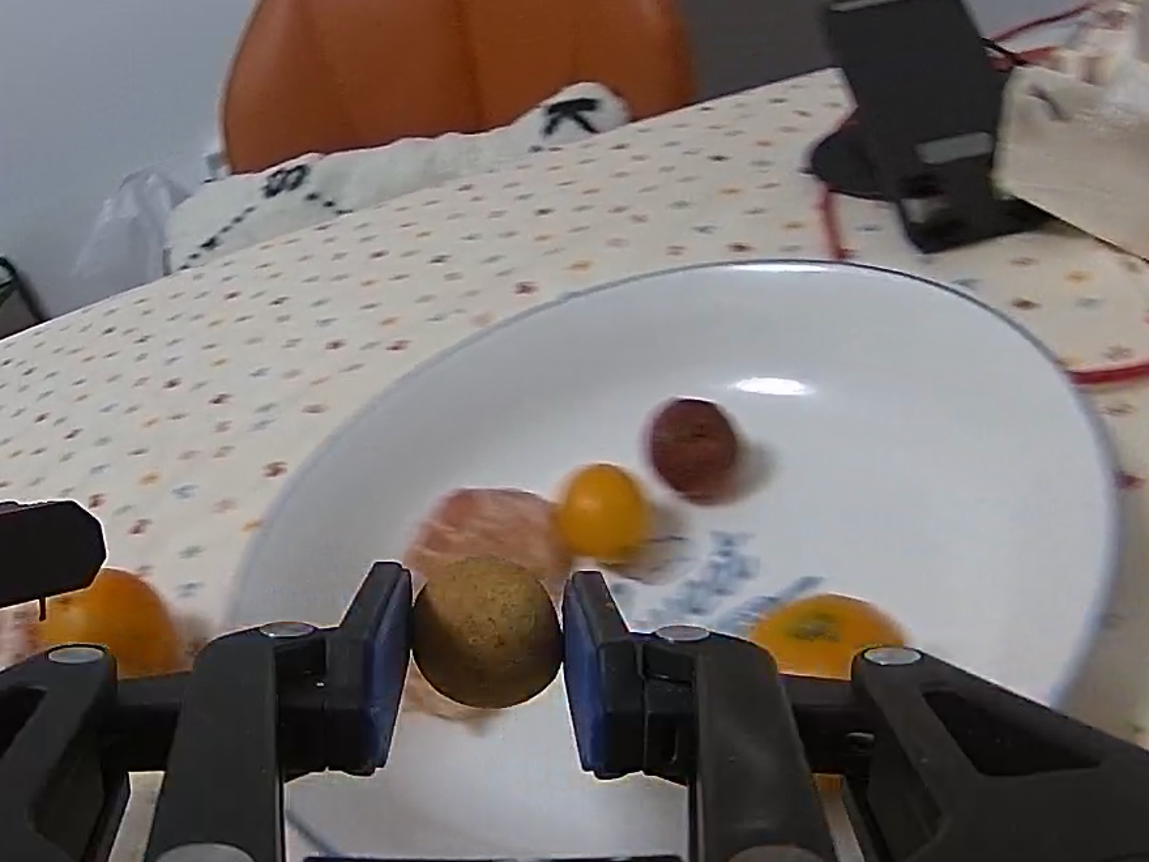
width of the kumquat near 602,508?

About 0.9 in

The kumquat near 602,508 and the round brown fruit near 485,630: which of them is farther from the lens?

The kumquat

